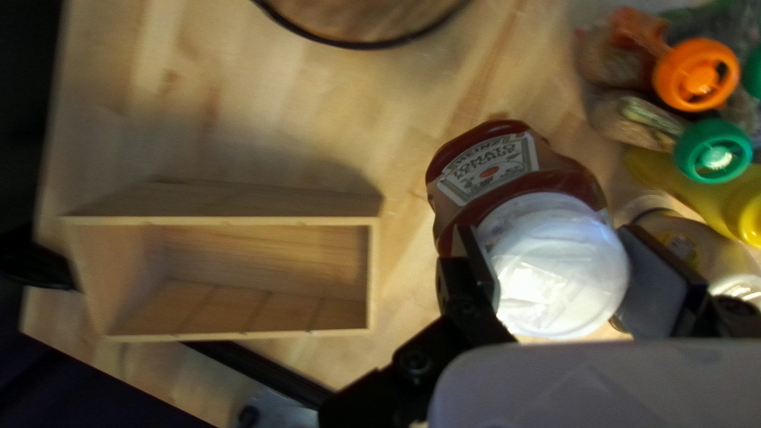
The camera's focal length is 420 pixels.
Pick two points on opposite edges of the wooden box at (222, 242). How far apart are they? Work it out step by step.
True span ≈ 15.1 cm
Edge pixels: (222, 183), (224, 339)
Apparent span = √((224 - 222)² + (339 - 183)²) = 156 px
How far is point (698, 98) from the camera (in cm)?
20.8
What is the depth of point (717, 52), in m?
0.193
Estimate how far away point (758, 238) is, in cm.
24.7
